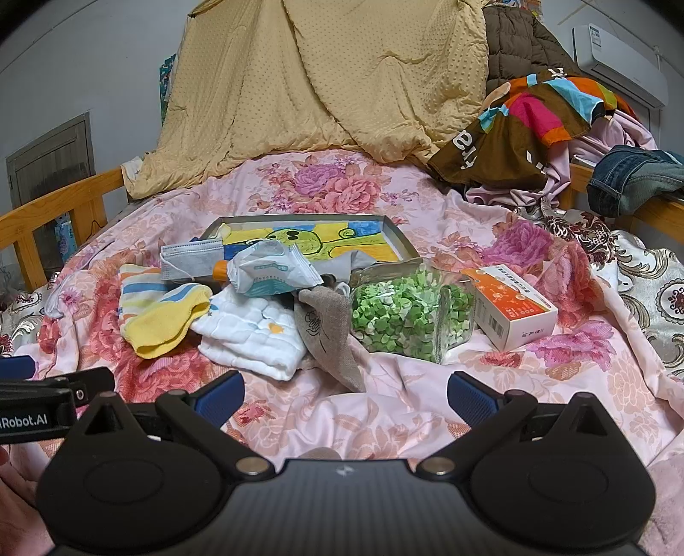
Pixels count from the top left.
Prompt: Seen from the camera, which is farther off, the spot at [417, 334] or the spot at [178, 167]?
Response: the spot at [178, 167]

Prompt: Please tell me the depth of the spot at [497, 76] as seen from the camera. Give it in cm. Roughly is fine.
Response: about 68 cm

Prompt: Check if the spot at [515, 368] is closer to camera than the spot at [365, 124]. Yes or no?
Response: yes

